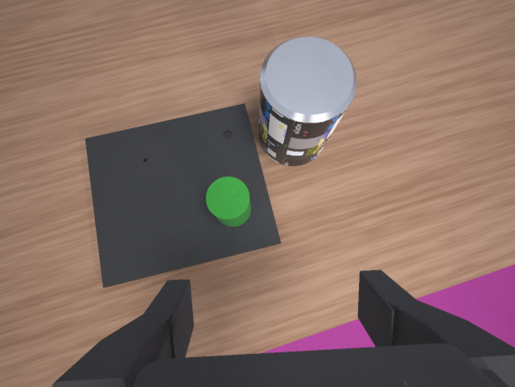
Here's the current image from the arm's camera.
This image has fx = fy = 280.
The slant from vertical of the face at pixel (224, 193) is 90 degrees.
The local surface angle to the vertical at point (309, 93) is 90 degrees.
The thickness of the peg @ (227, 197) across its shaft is 4 cm.
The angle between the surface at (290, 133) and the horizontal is 90 degrees.
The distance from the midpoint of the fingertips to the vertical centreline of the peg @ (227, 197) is 7 cm.
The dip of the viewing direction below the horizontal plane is 77 degrees.
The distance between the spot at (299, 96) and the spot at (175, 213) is 17 cm.
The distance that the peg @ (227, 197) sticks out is 6 cm.
